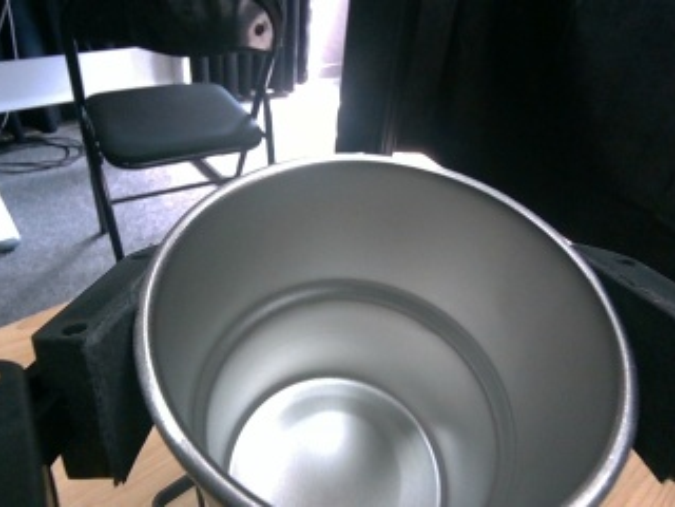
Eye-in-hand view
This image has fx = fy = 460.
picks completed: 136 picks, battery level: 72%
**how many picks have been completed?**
136 picks have been completed.

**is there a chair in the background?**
yes, there is

**Tell me whether the steel cup located at (380, 349) is closer to the camera than the surface at (186, 30). Return a boolean.**
true

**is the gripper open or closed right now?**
it's open, with its jaws spread on either side of the metal container.

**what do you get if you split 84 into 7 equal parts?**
each part is 12.

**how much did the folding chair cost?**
can't tell from the photo

